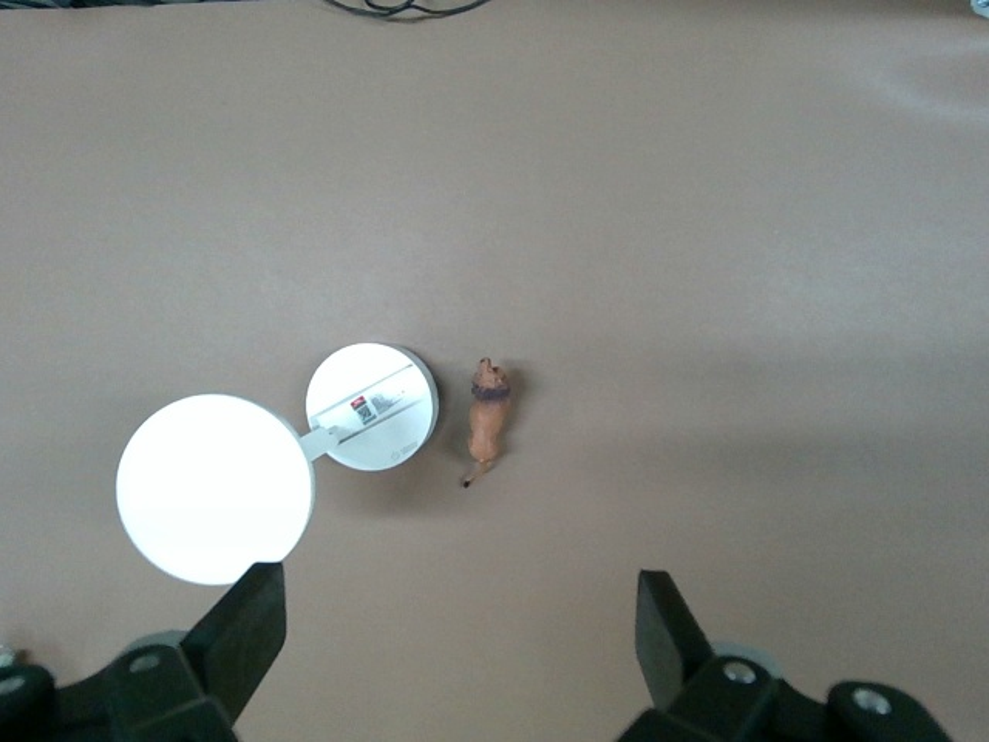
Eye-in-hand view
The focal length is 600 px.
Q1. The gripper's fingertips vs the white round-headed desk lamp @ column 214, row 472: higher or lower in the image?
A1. Lower.

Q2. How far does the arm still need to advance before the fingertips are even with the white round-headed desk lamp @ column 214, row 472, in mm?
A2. Approx. 198 millimeters.

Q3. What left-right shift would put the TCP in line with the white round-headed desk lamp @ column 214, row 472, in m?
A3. 0.164 meters left.

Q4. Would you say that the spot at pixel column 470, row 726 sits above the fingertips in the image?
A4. No.

